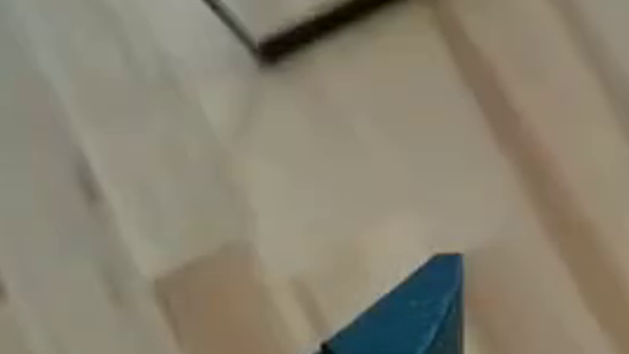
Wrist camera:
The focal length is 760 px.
Query: Next, the distance between point (353, 137) and point (606, 78). Report lengths in m.
Result: 0.099 metres
Query: Quick one: depth of point (573, 254)? Report lengths in m.
Result: 0.269 metres
Query: I want to know how far point (217, 125) is from the camera. Report lengths in m.
Result: 0.298 metres
Query: What's the distance to point (606, 78) from the camera position? Report lengths in m.
Result: 0.275 metres
